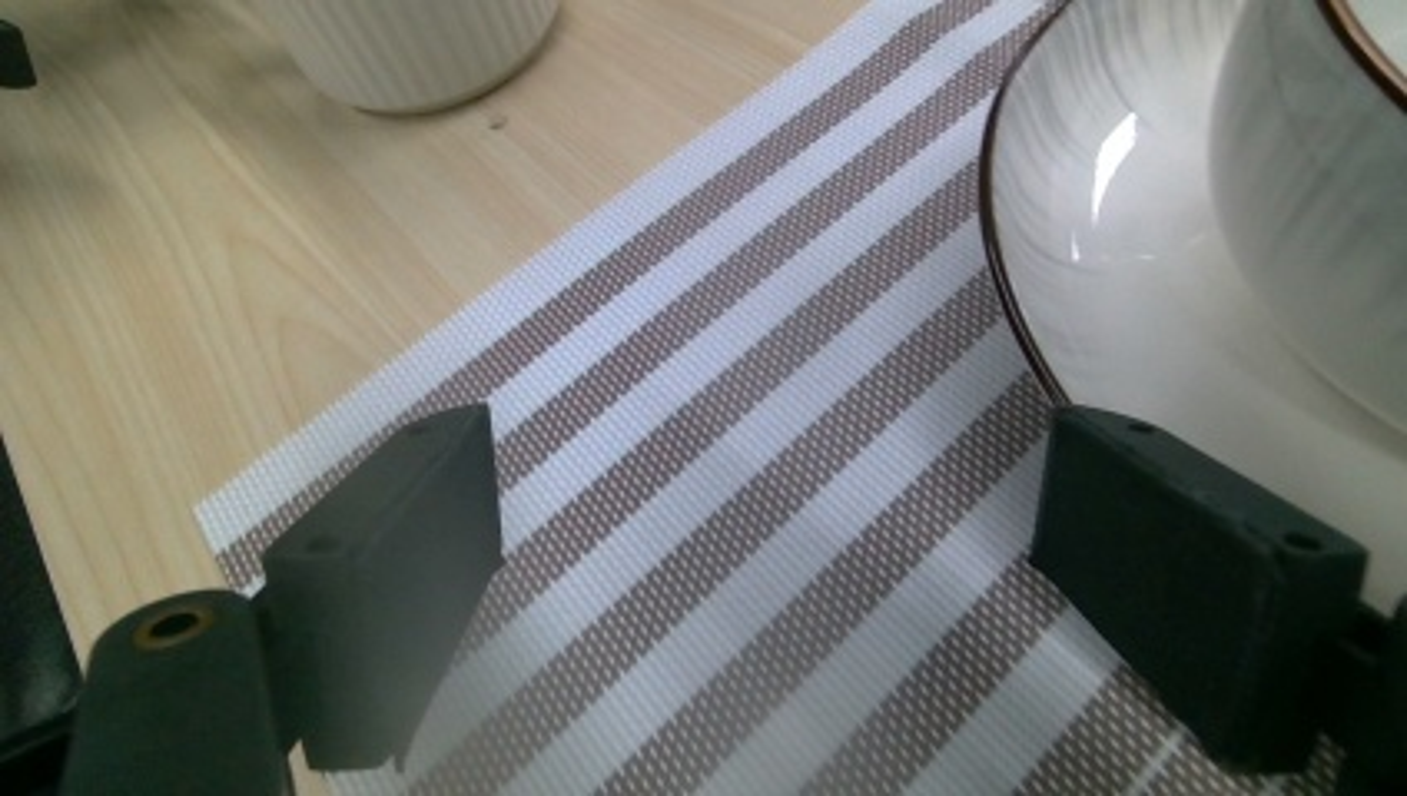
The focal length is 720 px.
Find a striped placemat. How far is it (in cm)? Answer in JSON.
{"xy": [774, 625], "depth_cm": 13.2}
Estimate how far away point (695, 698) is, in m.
0.128
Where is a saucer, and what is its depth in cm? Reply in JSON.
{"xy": [1156, 346], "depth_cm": 13.9}
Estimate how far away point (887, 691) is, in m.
0.124
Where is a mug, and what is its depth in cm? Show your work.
Position in the image: (396, 58)
Opposite edges: (293, 56), (532, 56)
Span in pixels = 532 − 293 = 239 px
Real span ≈ 6.6 cm
Distance from the camera = focal length × real span ÷ span in pixels = 720 × 6.6 ÷ 239 = 19.9 cm
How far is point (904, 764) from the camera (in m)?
0.118
